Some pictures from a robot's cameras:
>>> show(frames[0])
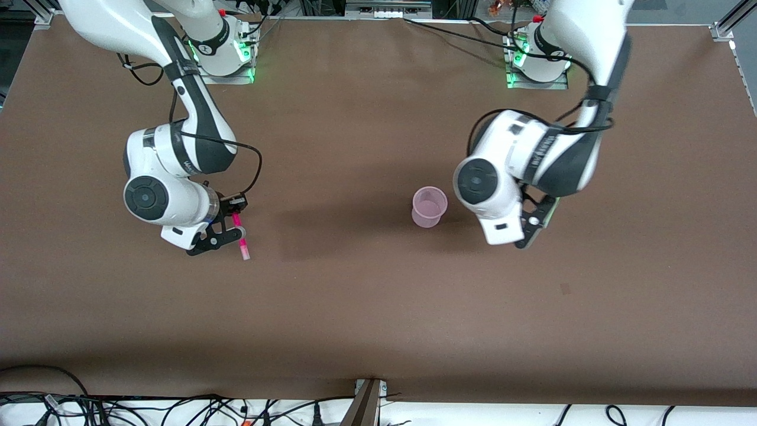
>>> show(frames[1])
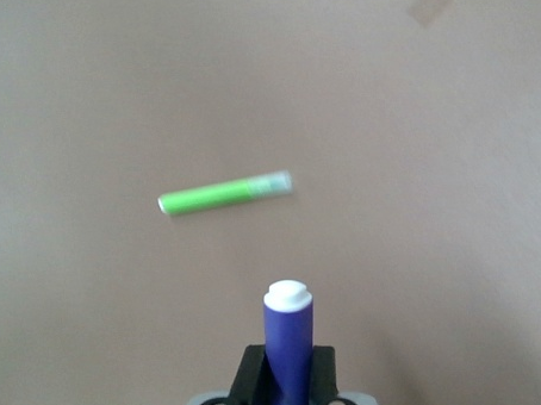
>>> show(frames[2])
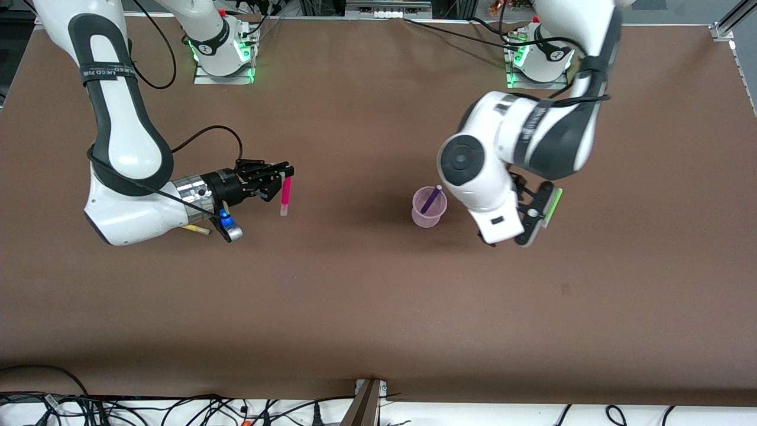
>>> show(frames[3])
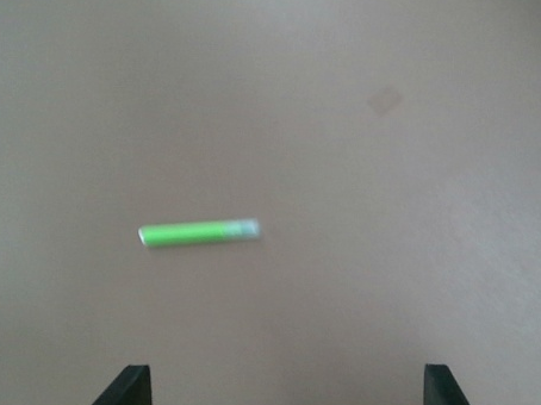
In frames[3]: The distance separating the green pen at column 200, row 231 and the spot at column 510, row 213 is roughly twenty-nine centimetres.
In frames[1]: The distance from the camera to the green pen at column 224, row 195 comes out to forty-one centimetres.
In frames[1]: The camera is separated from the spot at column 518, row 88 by thirty centimetres.
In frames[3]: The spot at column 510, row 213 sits thirty-seven centimetres from the camera.
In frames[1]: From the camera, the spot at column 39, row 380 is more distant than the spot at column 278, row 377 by thirty-five centimetres.
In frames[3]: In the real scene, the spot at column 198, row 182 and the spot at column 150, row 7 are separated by twenty-six centimetres, point to point.
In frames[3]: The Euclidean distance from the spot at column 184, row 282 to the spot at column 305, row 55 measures twenty-seven centimetres.
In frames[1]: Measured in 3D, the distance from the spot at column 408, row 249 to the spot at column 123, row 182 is thirty centimetres.
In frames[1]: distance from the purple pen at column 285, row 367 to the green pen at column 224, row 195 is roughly twenty-seven centimetres
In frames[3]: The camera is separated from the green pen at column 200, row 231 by forty-eight centimetres.
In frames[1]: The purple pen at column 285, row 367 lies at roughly fifteen centimetres from the camera.
